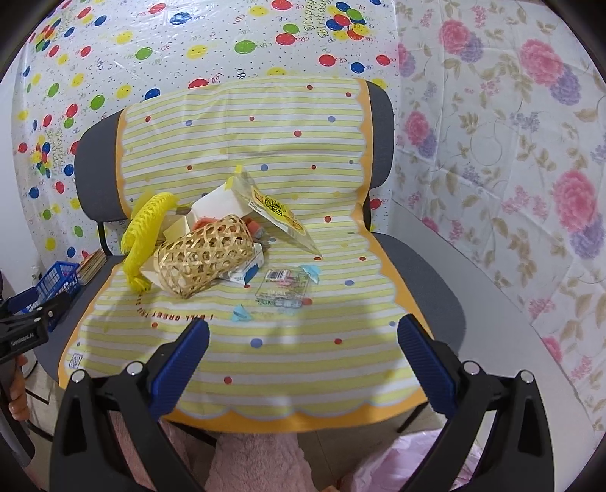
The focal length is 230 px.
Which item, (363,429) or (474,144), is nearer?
(474,144)

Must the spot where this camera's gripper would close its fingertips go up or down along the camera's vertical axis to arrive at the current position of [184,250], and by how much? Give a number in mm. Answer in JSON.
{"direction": "up", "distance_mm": 44}

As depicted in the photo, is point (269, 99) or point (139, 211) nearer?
point (139, 211)

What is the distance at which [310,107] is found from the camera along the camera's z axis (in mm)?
405

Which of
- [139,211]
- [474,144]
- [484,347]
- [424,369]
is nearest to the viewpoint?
[424,369]

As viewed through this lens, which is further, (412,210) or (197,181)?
(412,210)

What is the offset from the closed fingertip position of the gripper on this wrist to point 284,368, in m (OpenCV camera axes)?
(-0.022, 0.092, 0.114)

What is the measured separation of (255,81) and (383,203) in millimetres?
614

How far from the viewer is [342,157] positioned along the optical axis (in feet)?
1.461

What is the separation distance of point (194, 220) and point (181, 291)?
0.147 metres

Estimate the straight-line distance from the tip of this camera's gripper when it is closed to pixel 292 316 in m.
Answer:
0.185

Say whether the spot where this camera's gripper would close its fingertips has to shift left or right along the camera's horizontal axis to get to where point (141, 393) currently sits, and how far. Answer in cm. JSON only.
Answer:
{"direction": "left", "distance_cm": 5.2}

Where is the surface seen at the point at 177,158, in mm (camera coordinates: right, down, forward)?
(-252, -195, 391)

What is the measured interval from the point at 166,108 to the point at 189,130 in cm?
8.9

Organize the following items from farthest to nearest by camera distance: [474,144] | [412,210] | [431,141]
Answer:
[412,210]
[431,141]
[474,144]

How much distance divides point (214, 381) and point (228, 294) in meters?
0.140

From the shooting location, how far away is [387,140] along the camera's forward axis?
0.435 metres

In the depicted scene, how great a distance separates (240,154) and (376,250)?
1.061ft

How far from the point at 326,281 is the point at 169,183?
0.368m

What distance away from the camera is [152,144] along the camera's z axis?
375 mm

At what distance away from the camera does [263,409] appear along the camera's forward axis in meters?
0.216

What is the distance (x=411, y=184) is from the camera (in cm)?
65.6

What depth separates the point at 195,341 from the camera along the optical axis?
0.092 metres

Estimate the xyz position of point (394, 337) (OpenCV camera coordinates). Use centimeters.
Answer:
(11.7, 10.5, 27.0)

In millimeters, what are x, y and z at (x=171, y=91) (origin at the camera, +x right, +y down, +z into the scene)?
(-328, -411, 405)

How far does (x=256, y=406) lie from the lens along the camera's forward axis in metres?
0.216

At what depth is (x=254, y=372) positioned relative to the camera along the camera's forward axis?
23.8 centimetres
